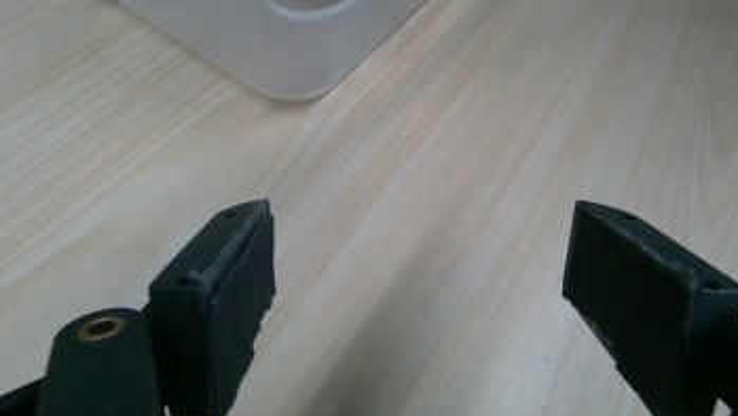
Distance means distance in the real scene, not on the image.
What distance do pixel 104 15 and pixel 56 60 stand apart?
30 millimetres

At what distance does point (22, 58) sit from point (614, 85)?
10.22 inches

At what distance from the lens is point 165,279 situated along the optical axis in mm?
66

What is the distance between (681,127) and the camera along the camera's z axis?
0.213 meters

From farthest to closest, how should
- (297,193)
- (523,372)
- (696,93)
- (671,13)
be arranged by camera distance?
(671,13) → (696,93) → (297,193) → (523,372)

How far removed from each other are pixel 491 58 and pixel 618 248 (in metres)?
0.162

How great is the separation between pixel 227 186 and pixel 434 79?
0.339 feet

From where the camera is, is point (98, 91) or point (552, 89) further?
point (552, 89)

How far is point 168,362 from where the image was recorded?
67 millimetres

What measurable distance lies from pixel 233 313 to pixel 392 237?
3.76 inches

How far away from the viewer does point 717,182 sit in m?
0.198

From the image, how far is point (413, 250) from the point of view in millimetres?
163

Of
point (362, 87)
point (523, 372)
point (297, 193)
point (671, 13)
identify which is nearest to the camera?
point (523, 372)

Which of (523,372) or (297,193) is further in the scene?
(297,193)

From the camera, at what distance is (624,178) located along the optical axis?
0.630 ft

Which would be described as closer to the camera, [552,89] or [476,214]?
[476,214]

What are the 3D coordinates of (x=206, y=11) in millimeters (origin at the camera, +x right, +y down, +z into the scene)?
(-56, -68, 157)

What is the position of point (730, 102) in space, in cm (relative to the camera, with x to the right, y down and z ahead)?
(18.5, -5.4, 22.7)

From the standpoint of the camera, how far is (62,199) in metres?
0.154

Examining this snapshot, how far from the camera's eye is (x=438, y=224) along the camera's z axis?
169 mm

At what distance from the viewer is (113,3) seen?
201mm

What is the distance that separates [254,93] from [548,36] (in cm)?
15.2

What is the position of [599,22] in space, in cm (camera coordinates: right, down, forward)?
(12.6, -10.2, 24.5)
